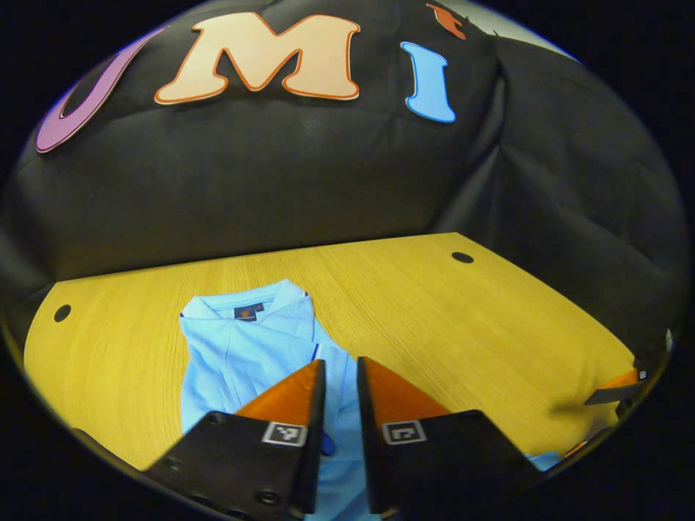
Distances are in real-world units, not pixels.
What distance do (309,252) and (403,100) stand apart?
390mm

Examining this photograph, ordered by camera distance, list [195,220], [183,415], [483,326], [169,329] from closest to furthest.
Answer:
[183,415] → [169,329] → [483,326] → [195,220]

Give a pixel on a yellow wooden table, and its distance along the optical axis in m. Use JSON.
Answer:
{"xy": [458, 321], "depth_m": 0.275}

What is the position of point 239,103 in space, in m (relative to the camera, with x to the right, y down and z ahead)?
(-0.160, -0.273, 0.252)

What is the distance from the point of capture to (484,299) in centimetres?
32.5

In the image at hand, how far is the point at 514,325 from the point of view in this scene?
266mm

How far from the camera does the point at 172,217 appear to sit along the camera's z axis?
30.4 centimetres

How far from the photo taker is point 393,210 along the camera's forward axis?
484 millimetres

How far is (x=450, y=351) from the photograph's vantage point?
228 mm

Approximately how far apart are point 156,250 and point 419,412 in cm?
45.2

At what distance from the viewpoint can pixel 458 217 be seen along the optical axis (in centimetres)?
56.6

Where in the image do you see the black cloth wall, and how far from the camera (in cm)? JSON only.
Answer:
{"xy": [237, 188], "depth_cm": 33.2}

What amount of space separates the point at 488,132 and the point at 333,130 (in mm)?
446

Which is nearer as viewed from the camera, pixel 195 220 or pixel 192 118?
pixel 192 118

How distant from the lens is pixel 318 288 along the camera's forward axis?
1.088ft

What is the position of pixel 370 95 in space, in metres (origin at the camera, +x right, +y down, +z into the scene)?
(0.044, -0.337, 0.320)

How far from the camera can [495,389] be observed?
0.566 feet

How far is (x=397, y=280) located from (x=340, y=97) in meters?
0.363

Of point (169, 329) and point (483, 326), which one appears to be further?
point (483, 326)
